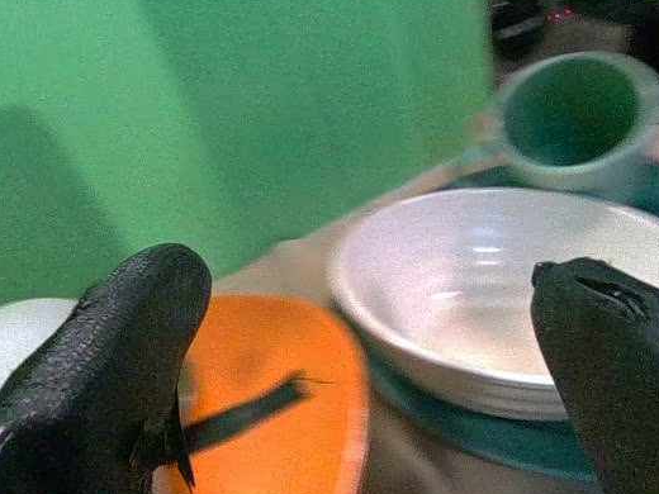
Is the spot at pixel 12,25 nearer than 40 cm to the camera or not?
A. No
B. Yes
B
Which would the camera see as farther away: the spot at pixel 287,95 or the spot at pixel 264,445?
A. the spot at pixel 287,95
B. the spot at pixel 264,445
A
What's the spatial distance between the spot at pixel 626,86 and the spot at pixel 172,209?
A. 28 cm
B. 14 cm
A
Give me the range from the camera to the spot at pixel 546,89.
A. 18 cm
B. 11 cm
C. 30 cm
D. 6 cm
C
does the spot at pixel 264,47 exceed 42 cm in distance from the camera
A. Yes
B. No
B
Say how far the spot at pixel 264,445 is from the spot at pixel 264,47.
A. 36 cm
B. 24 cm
B
